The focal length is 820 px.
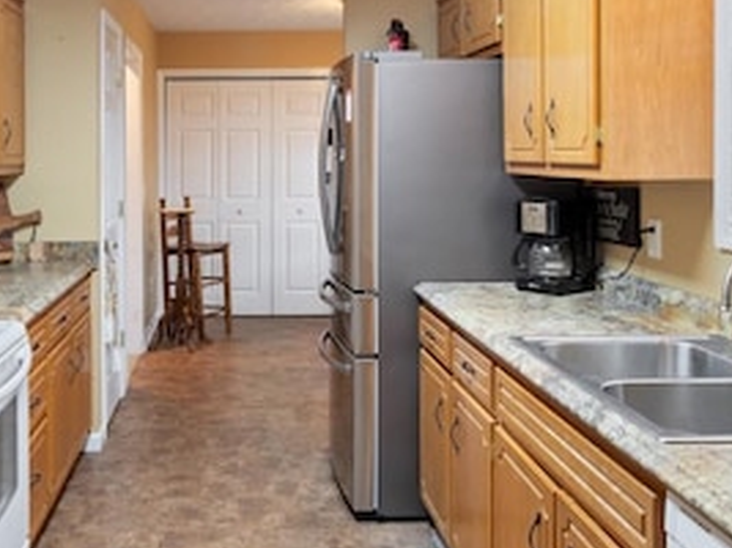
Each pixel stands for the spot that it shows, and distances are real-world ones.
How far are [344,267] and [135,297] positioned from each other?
8.36 feet

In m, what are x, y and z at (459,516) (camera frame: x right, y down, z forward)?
(0.28, 0.74, 2.72)

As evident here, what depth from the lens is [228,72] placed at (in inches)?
263

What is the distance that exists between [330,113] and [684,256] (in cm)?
151

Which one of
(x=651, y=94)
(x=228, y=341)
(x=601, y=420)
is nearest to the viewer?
(x=601, y=420)

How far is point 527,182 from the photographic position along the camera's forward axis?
3.12 m

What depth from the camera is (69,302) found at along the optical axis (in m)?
3.30

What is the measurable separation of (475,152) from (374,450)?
47.2 inches

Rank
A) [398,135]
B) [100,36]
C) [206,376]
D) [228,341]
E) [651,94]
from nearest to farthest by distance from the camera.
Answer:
[651,94] → [398,135] → [100,36] → [206,376] → [228,341]

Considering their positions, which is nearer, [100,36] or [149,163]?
[100,36]

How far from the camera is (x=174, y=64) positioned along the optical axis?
261 inches

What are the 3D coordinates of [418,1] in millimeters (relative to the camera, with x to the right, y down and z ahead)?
(250, -1349, 3946)

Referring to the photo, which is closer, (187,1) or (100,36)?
(100,36)

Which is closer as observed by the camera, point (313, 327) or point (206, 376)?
point (206, 376)

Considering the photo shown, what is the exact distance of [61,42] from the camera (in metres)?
3.72

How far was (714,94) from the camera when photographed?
2336 mm

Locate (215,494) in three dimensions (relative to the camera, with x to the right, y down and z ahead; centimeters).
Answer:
(-64, 90, 348)

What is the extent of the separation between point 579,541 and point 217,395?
3330 millimetres

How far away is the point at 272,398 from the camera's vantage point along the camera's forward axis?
482 centimetres

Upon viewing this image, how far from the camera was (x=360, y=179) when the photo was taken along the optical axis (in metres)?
3.09

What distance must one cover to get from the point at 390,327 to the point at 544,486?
127 centimetres

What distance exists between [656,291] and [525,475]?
96 cm

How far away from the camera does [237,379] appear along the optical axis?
17.0ft
